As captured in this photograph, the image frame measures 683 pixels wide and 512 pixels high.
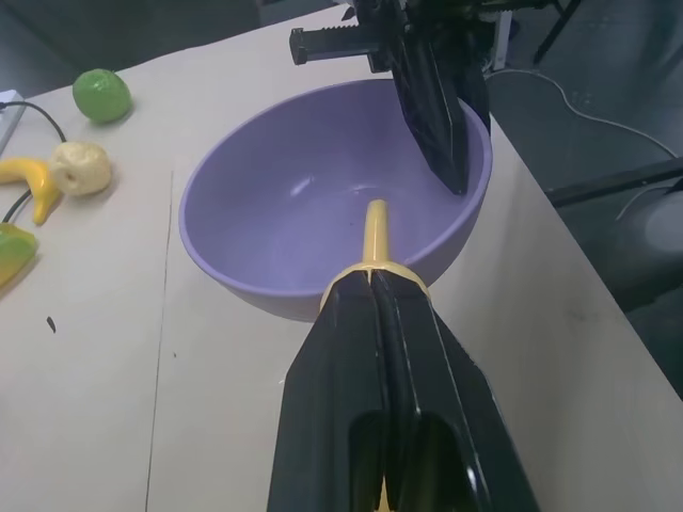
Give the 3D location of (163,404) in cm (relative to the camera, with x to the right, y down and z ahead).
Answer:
(-14.3, 12.0, 33.7)

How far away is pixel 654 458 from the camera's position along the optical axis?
242 mm

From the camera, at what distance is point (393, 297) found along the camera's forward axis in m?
0.08

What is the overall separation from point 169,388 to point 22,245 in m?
0.27

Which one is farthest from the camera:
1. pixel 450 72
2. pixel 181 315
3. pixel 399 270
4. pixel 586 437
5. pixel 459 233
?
pixel 181 315

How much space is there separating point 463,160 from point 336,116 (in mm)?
78

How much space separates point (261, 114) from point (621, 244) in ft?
1.40

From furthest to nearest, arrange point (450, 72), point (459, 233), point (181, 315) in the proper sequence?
point (181, 315)
point (450, 72)
point (459, 233)

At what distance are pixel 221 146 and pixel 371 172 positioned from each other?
0.08m

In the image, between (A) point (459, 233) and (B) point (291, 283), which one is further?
(B) point (291, 283)

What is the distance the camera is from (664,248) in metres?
0.43

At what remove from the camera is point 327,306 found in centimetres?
7.8

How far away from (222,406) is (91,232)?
0.29m

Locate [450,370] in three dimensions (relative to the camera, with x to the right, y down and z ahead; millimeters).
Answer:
(16, 17, 62)

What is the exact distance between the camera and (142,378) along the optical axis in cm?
35.6

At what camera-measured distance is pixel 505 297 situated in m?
0.32

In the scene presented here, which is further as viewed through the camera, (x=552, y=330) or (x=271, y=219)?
(x=552, y=330)

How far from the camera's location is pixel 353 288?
0.08 metres

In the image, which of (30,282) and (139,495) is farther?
(30,282)

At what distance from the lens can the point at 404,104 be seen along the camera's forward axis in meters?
0.21

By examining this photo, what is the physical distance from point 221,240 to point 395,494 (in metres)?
0.16

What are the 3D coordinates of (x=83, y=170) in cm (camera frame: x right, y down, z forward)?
(-29.5, -9.9, 47.7)

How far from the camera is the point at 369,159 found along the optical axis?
23.1 cm
